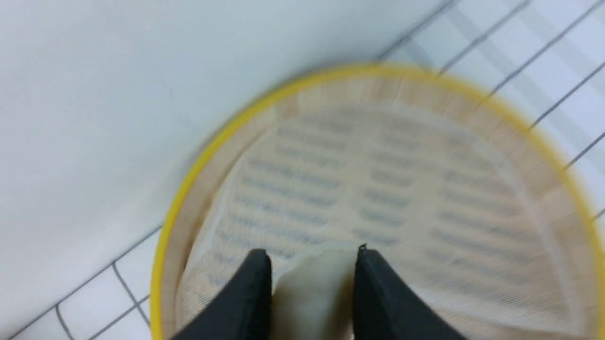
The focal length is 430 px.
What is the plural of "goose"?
The plural of "goose" is "geese".
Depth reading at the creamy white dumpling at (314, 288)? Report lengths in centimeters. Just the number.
10.7
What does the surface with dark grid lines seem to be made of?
It looks like it is made of white tiles.
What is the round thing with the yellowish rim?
It looks like a shallow round basket or steamer tray.
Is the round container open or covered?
It is open at the top.
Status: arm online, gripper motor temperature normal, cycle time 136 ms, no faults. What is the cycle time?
136 ms
